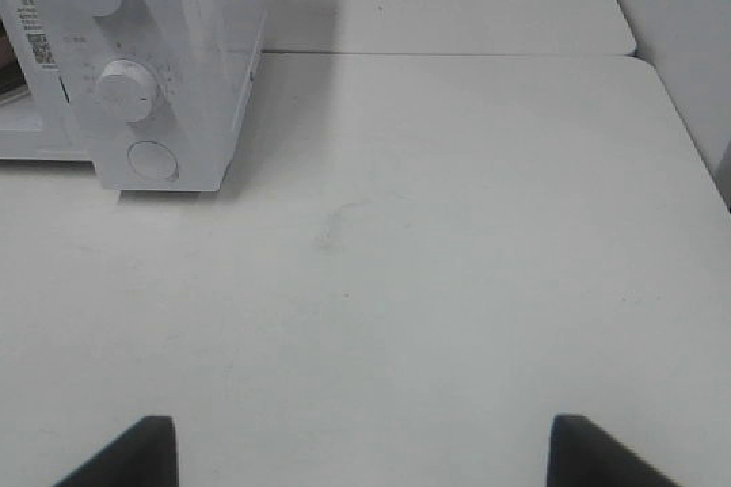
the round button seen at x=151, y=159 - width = 3.4 cm
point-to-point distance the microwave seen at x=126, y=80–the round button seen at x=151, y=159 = 7.5 cm
